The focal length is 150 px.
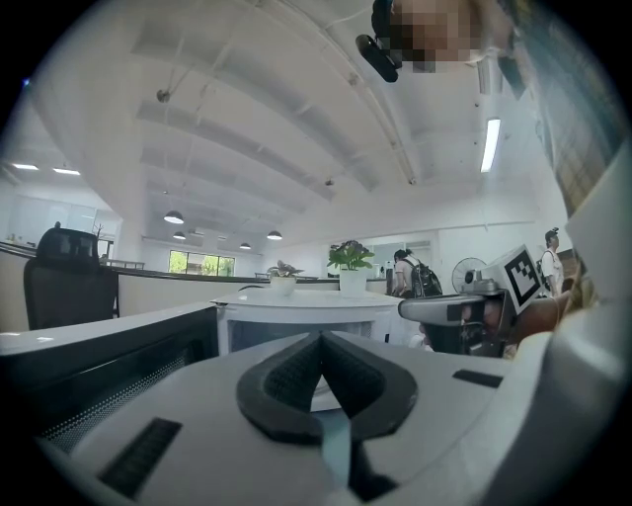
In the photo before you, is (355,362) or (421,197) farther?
(421,197)

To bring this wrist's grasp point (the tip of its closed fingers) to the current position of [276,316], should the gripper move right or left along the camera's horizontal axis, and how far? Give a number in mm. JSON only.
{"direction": "left", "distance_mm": 81}

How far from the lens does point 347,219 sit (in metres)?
4.466

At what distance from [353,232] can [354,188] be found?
1.315 m

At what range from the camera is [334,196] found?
4.714 metres

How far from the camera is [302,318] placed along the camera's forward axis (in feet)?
0.813

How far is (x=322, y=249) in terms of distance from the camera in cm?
494.9

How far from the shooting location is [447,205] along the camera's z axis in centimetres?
277.4

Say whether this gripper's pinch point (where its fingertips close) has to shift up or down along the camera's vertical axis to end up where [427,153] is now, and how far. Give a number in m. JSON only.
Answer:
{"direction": "up", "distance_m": 2.126}

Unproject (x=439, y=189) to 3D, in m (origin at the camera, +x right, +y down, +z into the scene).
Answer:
(2.970, -1.596, 2.884)

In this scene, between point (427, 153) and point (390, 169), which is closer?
point (427, 153)

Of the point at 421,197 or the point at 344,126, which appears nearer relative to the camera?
the point at 344,126

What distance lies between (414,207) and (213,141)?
487.7 centimetres

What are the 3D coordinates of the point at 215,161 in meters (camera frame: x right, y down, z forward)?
(-2.556, -2.306, 2.913)

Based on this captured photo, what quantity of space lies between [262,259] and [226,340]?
6291mm

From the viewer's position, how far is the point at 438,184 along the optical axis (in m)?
2.890

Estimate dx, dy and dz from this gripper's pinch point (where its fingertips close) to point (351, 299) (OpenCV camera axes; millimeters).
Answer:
(64, 49, 211)

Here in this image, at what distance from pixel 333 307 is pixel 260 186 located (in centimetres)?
476.9

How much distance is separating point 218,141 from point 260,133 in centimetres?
93.8

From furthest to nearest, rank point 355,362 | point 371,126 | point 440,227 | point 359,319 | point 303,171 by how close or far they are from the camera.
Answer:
point 303,171, point 440,227, point 371,126, point 359,319, point 355,362

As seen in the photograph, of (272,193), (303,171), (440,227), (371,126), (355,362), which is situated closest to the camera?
(355,362)

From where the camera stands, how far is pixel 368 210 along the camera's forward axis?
13.327ft

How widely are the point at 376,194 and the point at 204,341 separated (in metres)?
4.537

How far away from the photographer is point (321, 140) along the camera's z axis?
2495mm

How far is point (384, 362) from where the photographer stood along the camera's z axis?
0.057 meters

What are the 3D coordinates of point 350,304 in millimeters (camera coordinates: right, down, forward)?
(60, 98, 275)

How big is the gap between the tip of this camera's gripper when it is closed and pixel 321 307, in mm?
151
